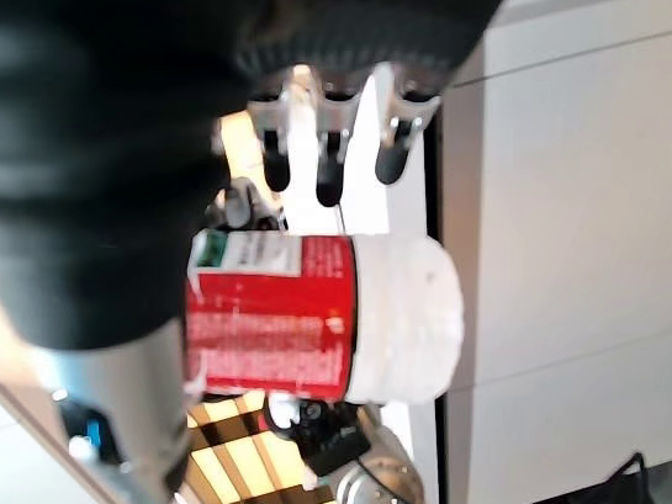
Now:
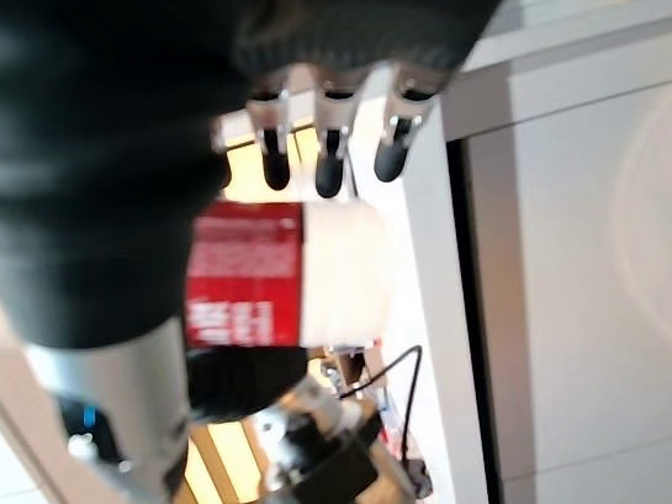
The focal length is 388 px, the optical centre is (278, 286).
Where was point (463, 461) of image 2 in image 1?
hidden
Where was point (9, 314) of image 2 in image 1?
on the gripper
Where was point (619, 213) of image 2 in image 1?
[567, 164]
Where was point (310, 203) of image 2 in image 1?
moved
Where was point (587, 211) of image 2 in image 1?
[541, 162]
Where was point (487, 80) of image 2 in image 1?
hidden
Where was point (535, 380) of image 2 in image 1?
[482, 310]
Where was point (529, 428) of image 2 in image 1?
[473, 350]
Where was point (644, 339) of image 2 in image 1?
[574, 274]
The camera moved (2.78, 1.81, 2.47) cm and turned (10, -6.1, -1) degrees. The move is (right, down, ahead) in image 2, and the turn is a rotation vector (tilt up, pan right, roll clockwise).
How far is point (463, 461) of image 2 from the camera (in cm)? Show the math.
In image 1: hidden, so can't triangulate
Depth by eye ~ 50.8 cm
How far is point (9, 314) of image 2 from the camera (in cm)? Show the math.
In image 1: it moves with the camera, so can't triangulate
Depth by eye ~ 7.0 cm
